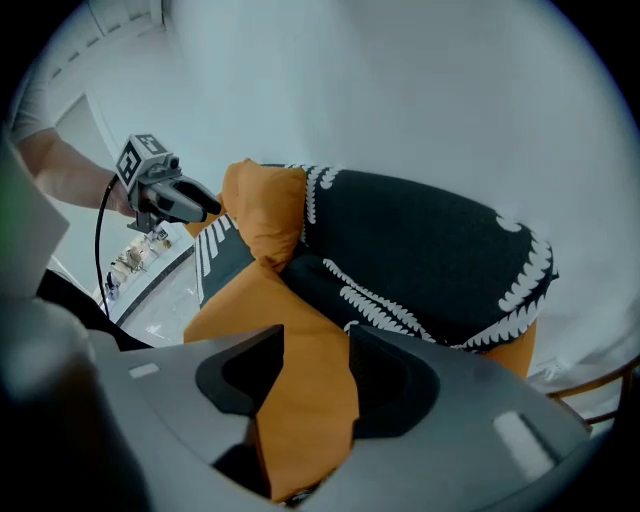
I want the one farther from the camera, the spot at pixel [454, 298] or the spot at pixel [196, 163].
The spot at pixel [196, 163].
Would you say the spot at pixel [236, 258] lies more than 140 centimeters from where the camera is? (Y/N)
N.
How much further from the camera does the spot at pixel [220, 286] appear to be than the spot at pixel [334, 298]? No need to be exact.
11 centimeters.
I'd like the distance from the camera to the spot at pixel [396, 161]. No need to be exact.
26 centimeters.
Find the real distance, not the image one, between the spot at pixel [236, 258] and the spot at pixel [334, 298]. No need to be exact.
48 centimeters.
